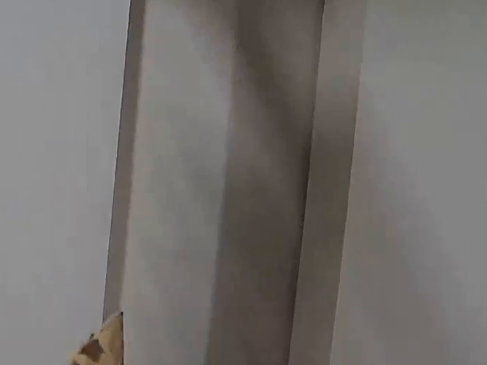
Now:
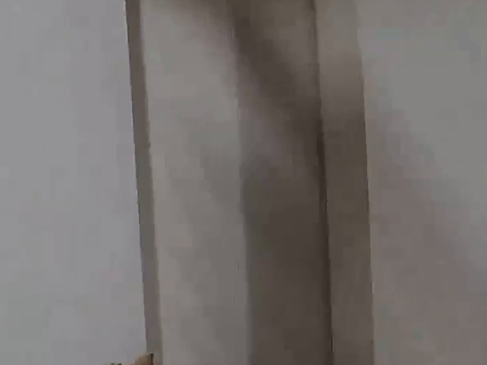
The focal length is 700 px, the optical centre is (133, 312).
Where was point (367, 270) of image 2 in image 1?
[334, 295]
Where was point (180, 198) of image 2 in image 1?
[158, 195]
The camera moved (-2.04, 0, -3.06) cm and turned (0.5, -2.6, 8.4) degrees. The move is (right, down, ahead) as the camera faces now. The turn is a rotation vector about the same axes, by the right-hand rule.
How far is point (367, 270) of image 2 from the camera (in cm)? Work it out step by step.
In image 1: (334, 295)
Lens distortion: small
Without the rotation = (334, 295) rotated by (-0.5, 2.6, -8.4) degrees = (364, 269)
Shift in x = 364 − 367 = -3 px, too small to triangulate
Depth by eye ≈ 212.2 cm
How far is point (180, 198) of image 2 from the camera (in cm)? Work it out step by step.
In image 1: (158, 195)
Lens distortion: small
Without the rotation = (158, 195) rotated by (-0.5, 2.6, -8.4) degrees = (173, 196)
Shift in x = 173 − 180 = -7 px, too small to triangulate
Depth by eye ≈ 199.9 cm
